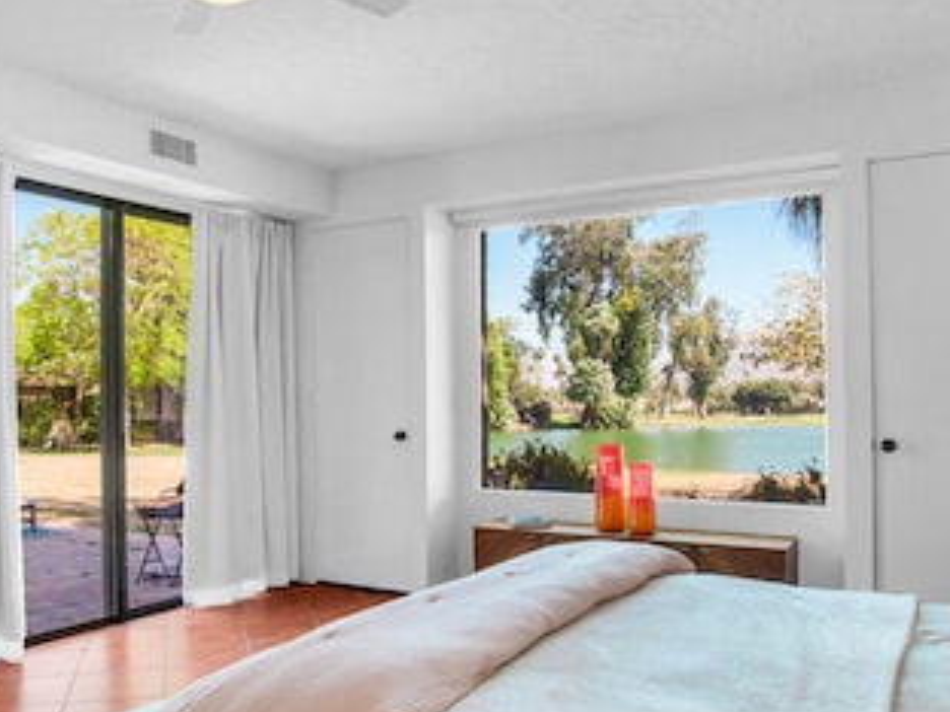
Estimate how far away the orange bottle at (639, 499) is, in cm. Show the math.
Opposite edges: (640, 461), (642, 537)
Real span ≈ 38.3 cm
Span in pixels = √((642 − 640)² + (537 − 461)²) = 76 px
Focal length ≈ 950 px
Distance from the camera = focal length × real span ÷ span in pixels = 950 × 38.3 ÷ 76 = 478.8 cm
